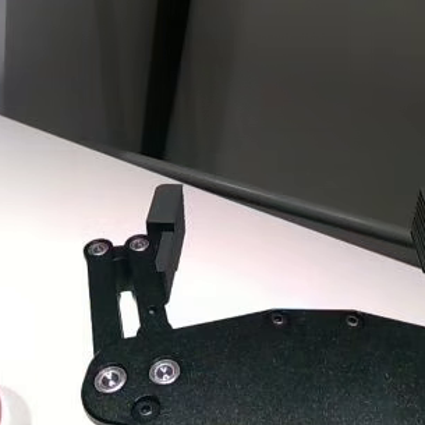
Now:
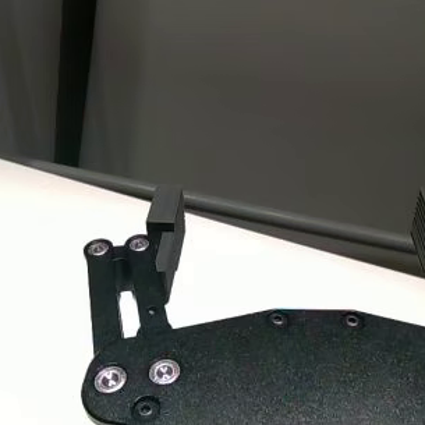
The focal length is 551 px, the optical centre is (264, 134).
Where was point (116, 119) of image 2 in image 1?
[204, 113]
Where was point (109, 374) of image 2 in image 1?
on the gripper
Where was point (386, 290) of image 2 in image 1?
out of view
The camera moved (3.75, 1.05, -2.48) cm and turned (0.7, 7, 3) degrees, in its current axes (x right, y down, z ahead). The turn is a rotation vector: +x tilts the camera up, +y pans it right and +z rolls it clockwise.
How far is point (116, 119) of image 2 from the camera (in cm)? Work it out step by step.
In image 1: (204, 113)
Lens distortion: small
Corrected for the turn = (204, 113) rotated by (-0.7, -7, -3) degrees = (134, 124)
Shift in x = 134 - 116 = 18 px
Pixels from centre = 134 - 264 = -130 px
Depth = (focal length * move right - pixels from centre * move ahead) / shift = (551 * 3.75 - (-130) * (-2.48)) / 18 = (2066.25 - 322.4) / 18 = 1743.85 / 18 = 96.9 cm
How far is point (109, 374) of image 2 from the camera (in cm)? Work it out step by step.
In image 1: it moves with the camera, so can't triangulate
Depth by eye ~ 11.3 cm
